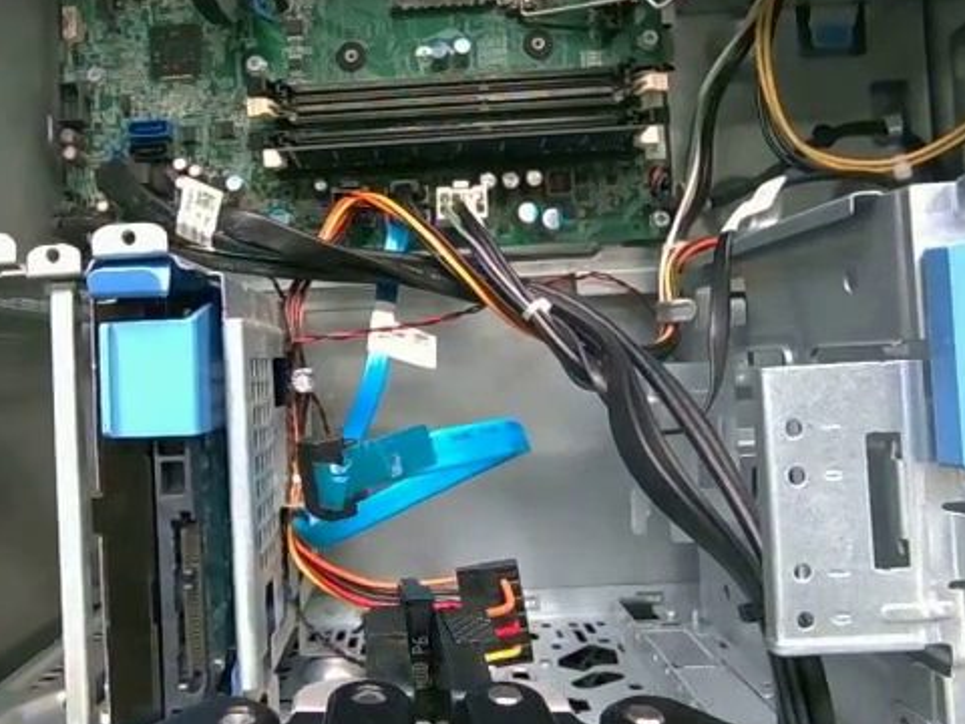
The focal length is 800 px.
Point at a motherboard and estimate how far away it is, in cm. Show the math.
Position in the image: (298, 27)
Edges: (63, 48), (668, 48)
Span in the image = 668 - 63 = 605 px
Actual span: about 24.5 cm
Depth = focal length * actual span / span in the image = 800 * 24.5 / 605 = 32.4 cm
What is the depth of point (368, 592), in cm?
22.7
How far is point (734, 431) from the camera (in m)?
0.244
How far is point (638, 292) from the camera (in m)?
0.315
